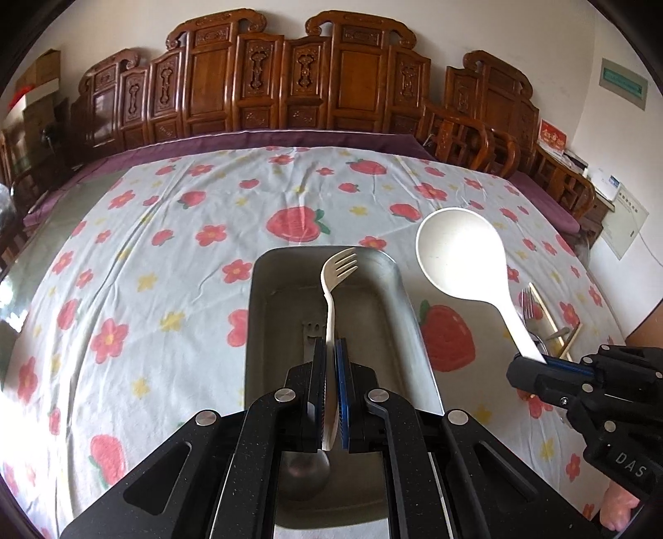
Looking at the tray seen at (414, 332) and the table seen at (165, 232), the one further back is the table.
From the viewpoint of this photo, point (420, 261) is 16 cm away.
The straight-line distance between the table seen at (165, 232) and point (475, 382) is 42 cm.
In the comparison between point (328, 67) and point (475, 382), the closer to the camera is point (475, 382).
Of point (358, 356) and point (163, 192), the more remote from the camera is point (163, 192).
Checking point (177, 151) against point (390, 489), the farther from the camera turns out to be point (177, 151).
